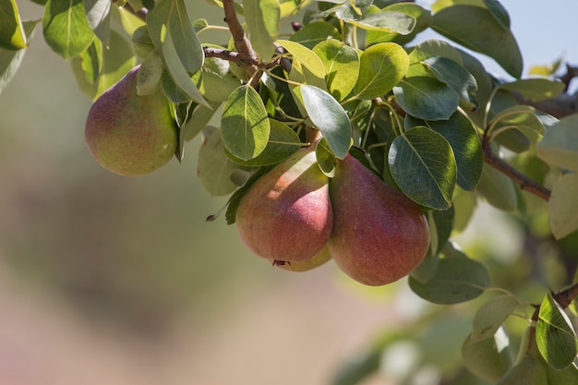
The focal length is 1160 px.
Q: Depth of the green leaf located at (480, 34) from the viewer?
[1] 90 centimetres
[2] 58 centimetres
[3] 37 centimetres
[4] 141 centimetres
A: [1] 90 centimetres
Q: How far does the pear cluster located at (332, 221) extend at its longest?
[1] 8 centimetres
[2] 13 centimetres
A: [2] 13 centimetres
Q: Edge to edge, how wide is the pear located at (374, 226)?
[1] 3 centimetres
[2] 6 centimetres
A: [2] 6 centimetres
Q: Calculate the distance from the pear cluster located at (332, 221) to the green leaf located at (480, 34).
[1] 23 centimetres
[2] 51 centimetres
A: [1] 23 centimetres
